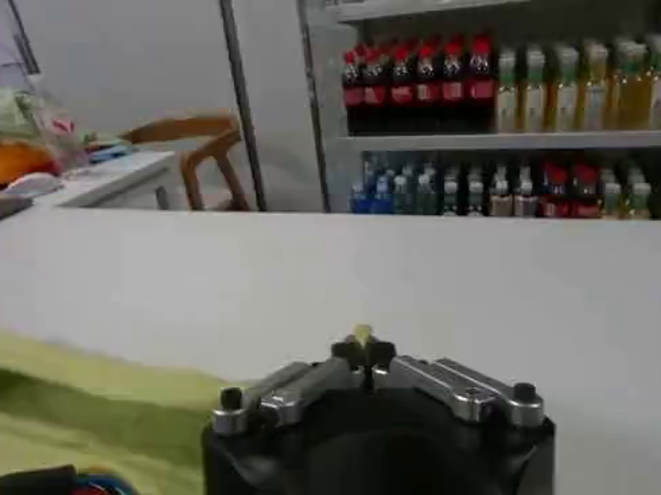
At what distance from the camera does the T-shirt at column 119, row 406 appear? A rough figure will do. 357 millimeters
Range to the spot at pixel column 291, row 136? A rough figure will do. 2084 millimeters
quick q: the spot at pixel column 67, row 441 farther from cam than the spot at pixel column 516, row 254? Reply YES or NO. NO
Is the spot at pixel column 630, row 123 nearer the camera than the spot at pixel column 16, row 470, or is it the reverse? the spot at pixel column 16, row 470
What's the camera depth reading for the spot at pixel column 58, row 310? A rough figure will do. 518 millimeters
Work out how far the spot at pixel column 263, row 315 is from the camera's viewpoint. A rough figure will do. 453 millimeters
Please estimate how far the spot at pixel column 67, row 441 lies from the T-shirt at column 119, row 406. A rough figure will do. 40 millimeters
